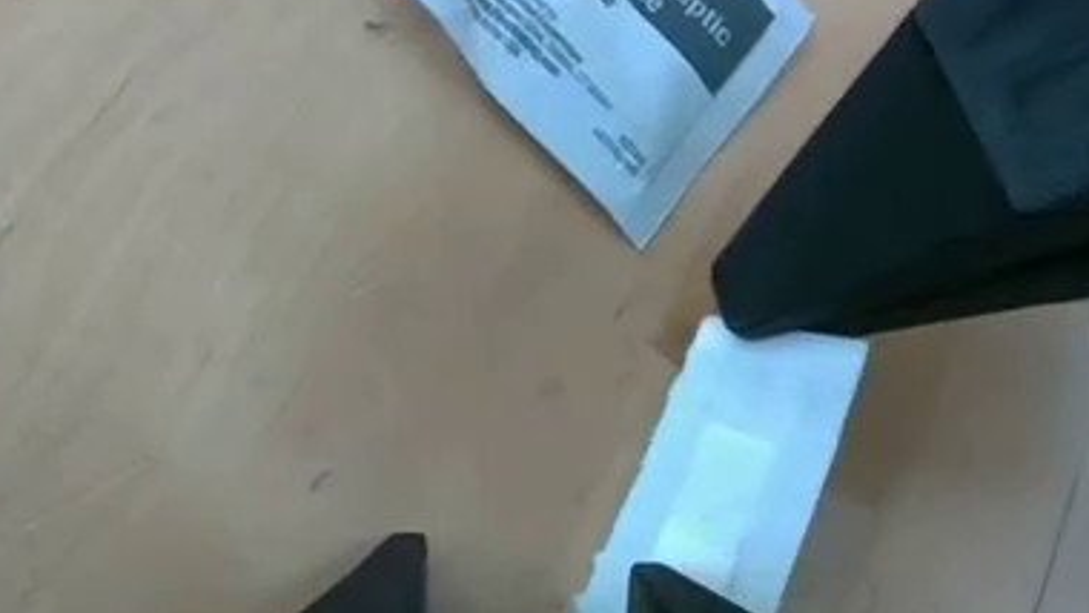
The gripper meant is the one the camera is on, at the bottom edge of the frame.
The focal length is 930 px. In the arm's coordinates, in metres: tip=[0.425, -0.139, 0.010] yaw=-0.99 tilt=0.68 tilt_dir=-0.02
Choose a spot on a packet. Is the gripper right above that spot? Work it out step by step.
Packet: at (623, 18)
Where the gripper would land: (524, 599)
Gap right in the image ≈ 0.008 m
Gap up in the image ≈ 0.071 m
Image right, in the arm's axes = (cos(yaw), sin(yaw)) = (cos(-0.99), sin(-0.99)) = (0.549, -0.836)
Image up, in the arm's axes = (-sin(yaw), cos(yaw)) = (0.836, 0.549)
Move = gap right · image right + gap up · image up = 0.008 · (0.549, -0.836) + 0.071 · (0.836, 0.549) = (0.064, 0.032) m
New position = tip + move = (0.425, -0.139) + (0.064, 0.032) = (0.489, -0.107) m
Length of the move = √(0.064² + 0.032²) = 0.072 m
Lined up (within 0.02 m)? 0.072 ≥ 0.02, so no
